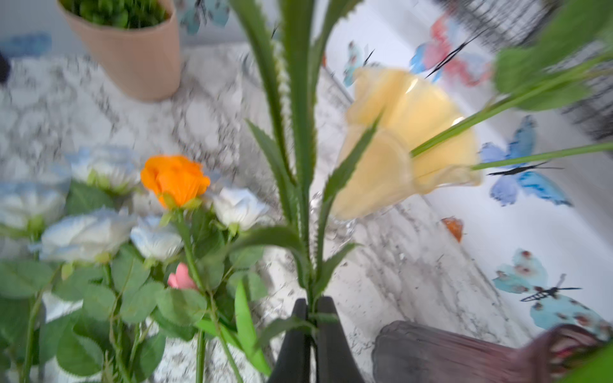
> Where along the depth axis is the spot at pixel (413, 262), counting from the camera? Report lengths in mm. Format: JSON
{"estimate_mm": 396}
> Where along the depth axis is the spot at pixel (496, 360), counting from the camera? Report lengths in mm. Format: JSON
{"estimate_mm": 181}
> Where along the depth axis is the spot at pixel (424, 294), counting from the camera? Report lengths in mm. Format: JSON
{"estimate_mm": 372}
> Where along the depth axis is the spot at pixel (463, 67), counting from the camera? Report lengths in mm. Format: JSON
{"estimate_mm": 377}
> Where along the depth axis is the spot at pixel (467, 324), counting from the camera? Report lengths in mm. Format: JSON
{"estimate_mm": 369}
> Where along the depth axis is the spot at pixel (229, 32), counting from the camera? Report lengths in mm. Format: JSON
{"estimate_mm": 570}
